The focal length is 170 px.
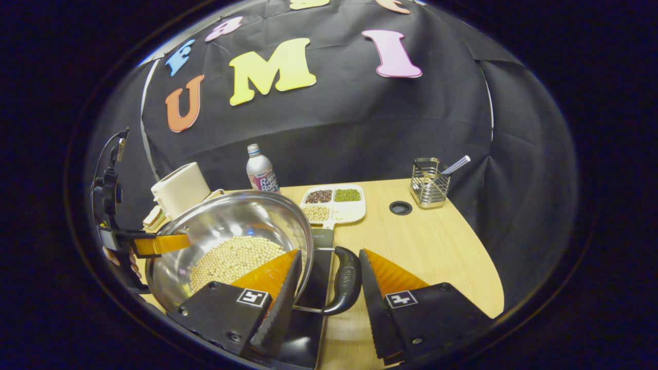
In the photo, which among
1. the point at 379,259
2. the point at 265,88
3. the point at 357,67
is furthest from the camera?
the point at 265,88

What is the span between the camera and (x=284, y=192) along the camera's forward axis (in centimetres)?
50.4

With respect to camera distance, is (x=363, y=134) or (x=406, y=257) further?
(x=363, y=134)

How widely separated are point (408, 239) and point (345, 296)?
0.225 m

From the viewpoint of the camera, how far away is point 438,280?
0.550ft

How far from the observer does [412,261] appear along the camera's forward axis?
0.711 feet

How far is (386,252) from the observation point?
0.808ft

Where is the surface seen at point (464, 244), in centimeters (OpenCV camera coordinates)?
(24.9, 11.7, 21.0)

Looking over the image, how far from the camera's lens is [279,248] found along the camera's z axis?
20.4 centimetres

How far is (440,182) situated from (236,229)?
40.9 centimetres

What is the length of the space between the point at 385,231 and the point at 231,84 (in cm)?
80.6

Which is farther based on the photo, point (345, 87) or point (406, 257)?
point (345, 87)

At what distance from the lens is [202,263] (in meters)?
0.177

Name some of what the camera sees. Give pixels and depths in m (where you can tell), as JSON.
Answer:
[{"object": "wire holder", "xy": [429, 182]}, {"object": "pot", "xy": [231, 215], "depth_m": 0.233}, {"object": "cooktop", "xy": [321, 257], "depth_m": 0.215}]

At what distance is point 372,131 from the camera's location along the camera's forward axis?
0.523 meters

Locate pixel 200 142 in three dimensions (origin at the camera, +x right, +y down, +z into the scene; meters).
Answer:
(-0.616, -0.251, 0.566)

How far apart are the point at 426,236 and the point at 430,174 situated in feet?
0.464

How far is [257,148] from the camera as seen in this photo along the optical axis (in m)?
0.343
